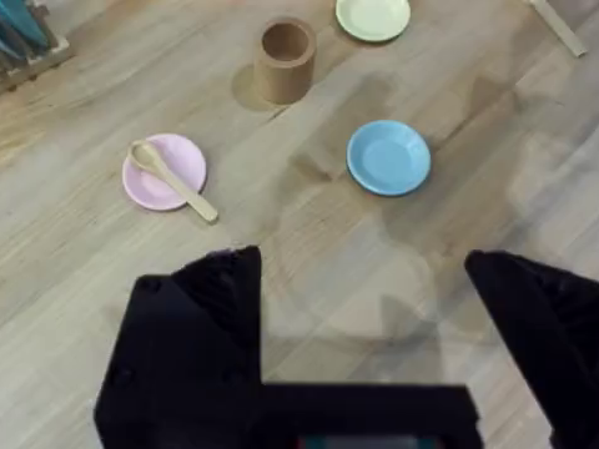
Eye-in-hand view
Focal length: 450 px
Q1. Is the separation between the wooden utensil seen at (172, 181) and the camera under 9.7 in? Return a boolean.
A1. False

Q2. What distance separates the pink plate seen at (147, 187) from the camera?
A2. The depth is 42.1 cm.

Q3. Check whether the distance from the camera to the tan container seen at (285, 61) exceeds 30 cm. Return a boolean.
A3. True

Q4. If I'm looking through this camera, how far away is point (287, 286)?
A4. Its depth is about 40.6 cm.

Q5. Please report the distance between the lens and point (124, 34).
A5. Roughly 48.3 cm.

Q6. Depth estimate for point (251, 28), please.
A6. Point (251, 28) sits about 49.5 cm away.

